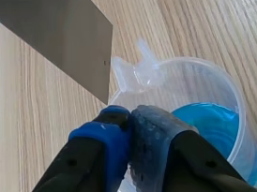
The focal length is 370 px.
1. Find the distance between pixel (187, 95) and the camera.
around 262 millimetres
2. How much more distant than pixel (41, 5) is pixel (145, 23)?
around 258 millimetres
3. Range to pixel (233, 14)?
around 337 millimetres
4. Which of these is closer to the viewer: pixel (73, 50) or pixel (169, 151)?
pixel (169, 151)
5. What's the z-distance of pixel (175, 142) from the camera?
around 100 millimetres
